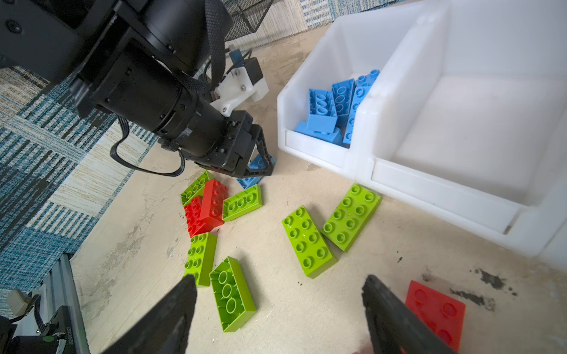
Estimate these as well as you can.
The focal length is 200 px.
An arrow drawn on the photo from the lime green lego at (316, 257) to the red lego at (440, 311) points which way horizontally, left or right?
right
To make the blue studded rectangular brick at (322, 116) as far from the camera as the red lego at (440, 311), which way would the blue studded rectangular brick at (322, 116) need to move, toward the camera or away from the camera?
toward the camera
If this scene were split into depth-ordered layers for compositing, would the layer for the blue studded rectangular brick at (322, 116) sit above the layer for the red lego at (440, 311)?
no
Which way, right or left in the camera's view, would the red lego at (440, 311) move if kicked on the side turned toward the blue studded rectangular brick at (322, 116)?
right
